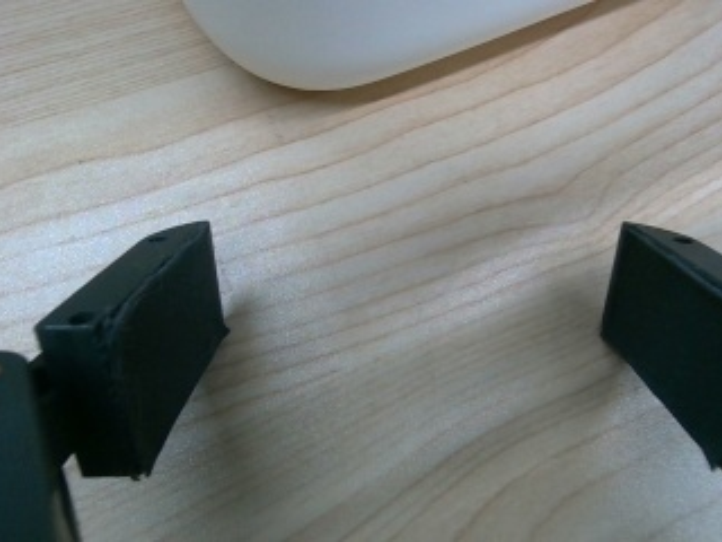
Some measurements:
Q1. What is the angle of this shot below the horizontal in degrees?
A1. 66

